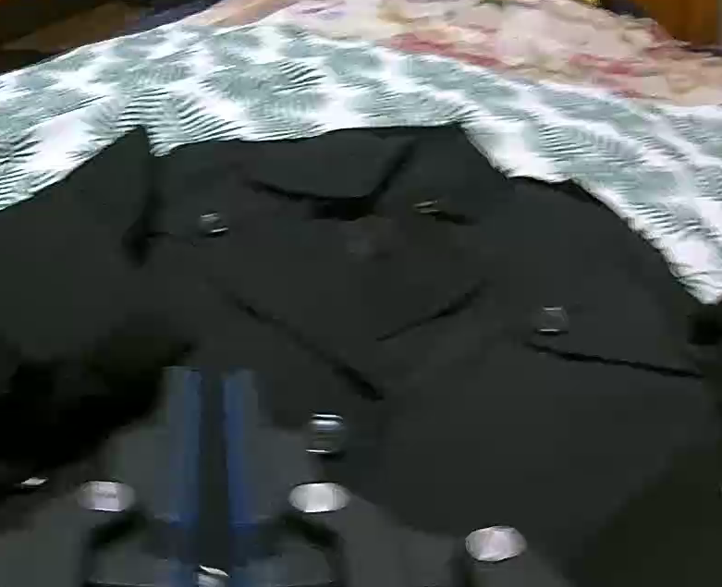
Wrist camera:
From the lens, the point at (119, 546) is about 7 cm away.
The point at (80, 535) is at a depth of 7 cm.
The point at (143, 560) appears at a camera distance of 7 cm.
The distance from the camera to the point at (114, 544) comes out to 7 cm.
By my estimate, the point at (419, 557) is 7 cm from the camera.
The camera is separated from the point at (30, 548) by 6 cm.
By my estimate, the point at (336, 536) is 7 cm from the camera.
